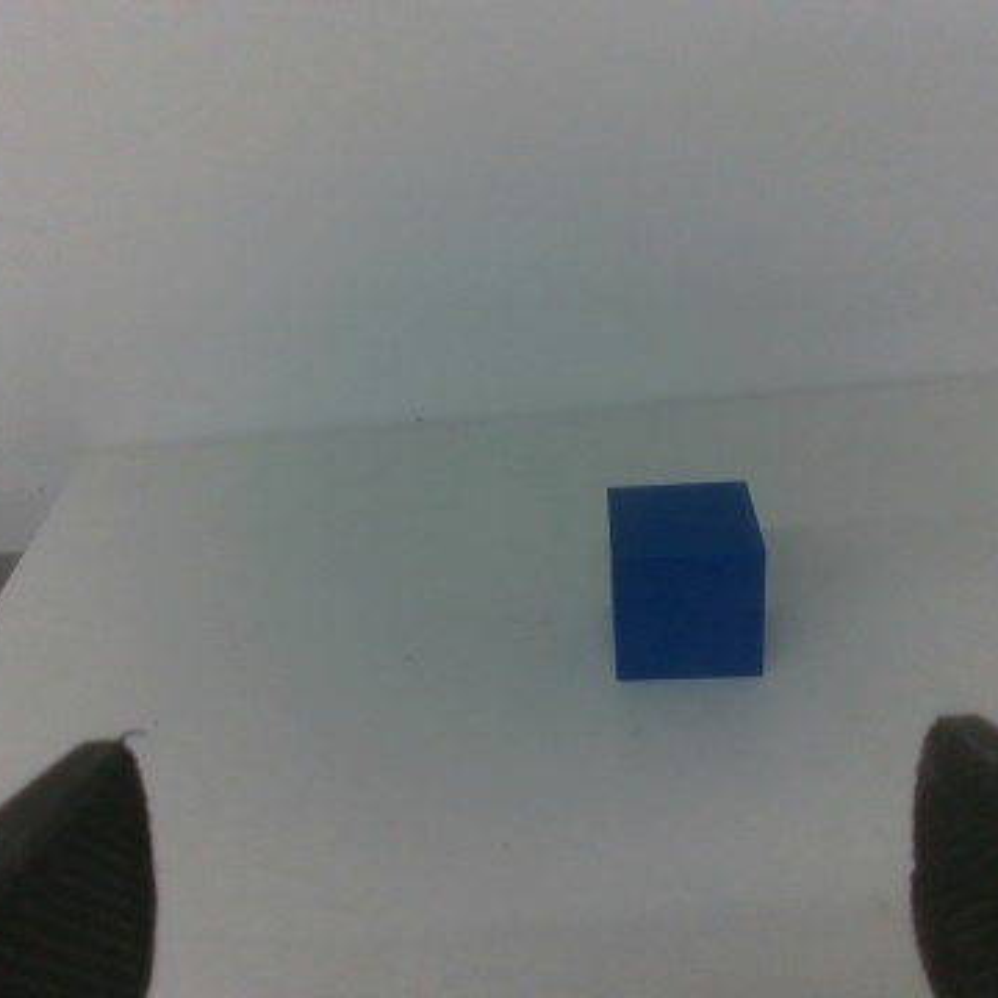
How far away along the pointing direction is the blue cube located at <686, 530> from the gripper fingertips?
28.0 centimeters
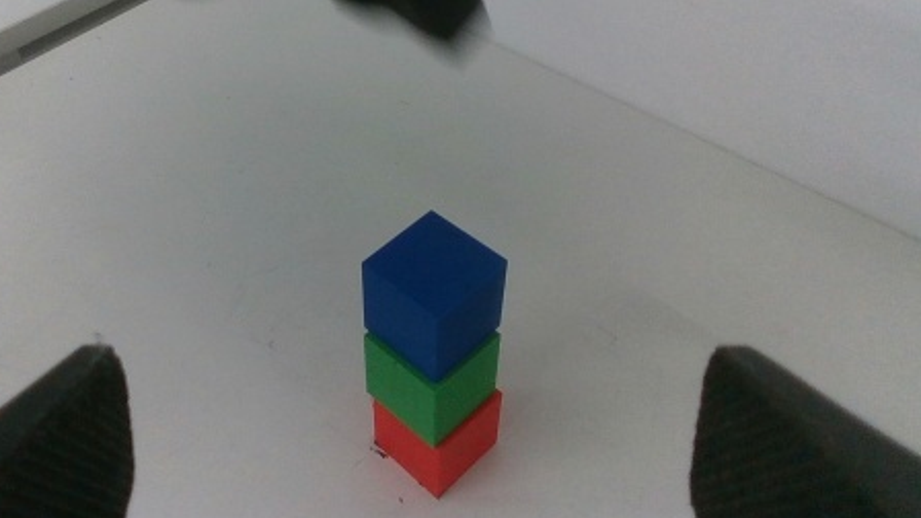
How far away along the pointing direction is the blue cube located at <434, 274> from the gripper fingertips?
28.1 centimeters
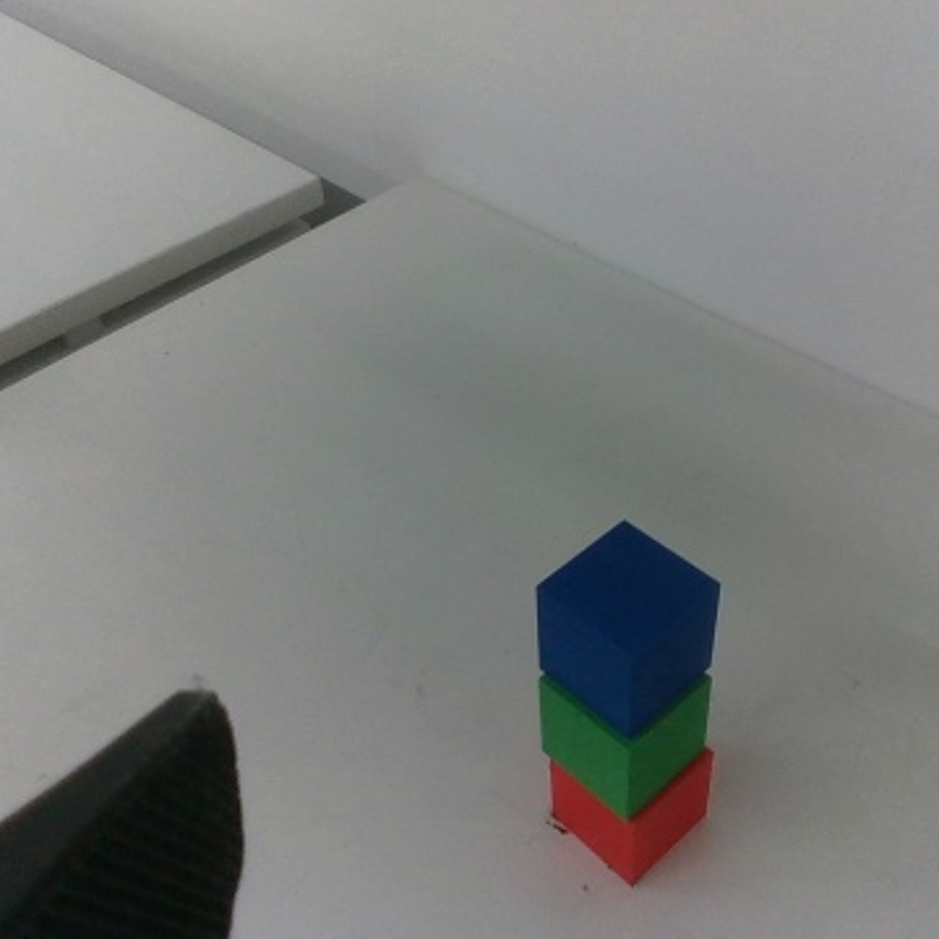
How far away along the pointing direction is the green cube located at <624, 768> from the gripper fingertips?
28.3 centimeters
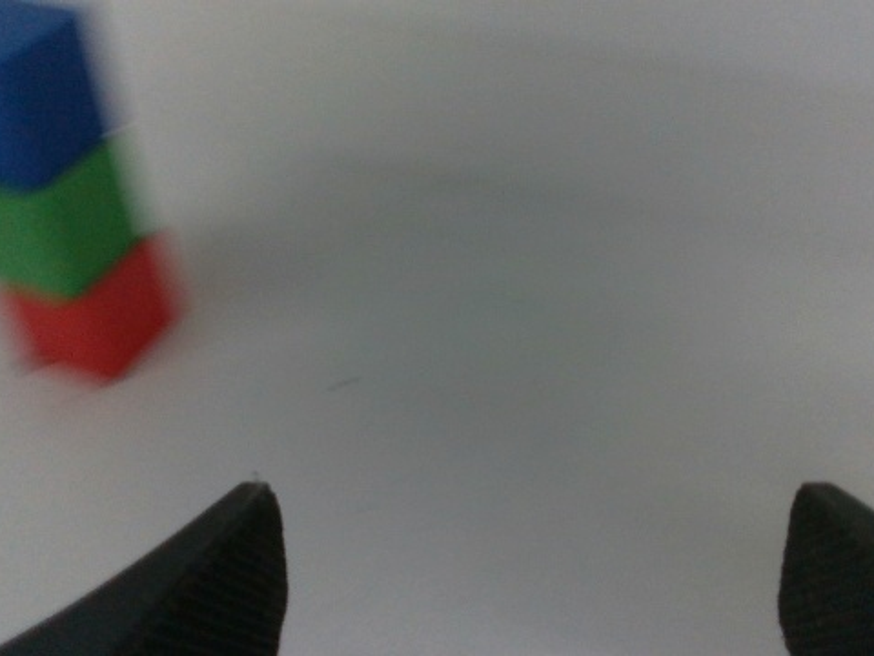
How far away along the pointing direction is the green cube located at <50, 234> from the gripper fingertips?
20.9 centimeters
